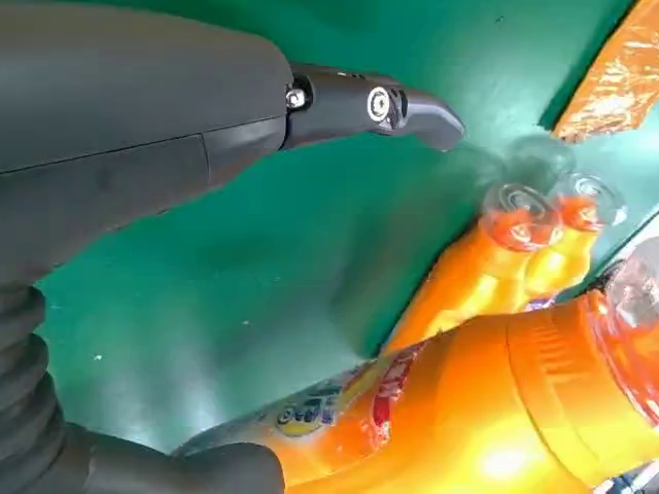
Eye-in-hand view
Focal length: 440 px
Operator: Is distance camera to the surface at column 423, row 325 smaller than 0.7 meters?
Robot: Yes.
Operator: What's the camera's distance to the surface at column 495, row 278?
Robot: Close to 0.331 meters.
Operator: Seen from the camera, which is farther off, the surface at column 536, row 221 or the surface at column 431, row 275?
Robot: The surface at column 431, row 275, it's more distant.
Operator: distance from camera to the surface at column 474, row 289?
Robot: About 0.338 meters from the camera.
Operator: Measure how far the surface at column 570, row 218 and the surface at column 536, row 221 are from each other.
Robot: Looks like 0.054 meters.
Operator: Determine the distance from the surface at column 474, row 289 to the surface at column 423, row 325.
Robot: Best guess: 0.058 meters.
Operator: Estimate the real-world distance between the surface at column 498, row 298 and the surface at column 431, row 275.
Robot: Around 0.060 meters, point to point.
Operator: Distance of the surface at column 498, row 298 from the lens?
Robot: Depth: 0.338 meters.
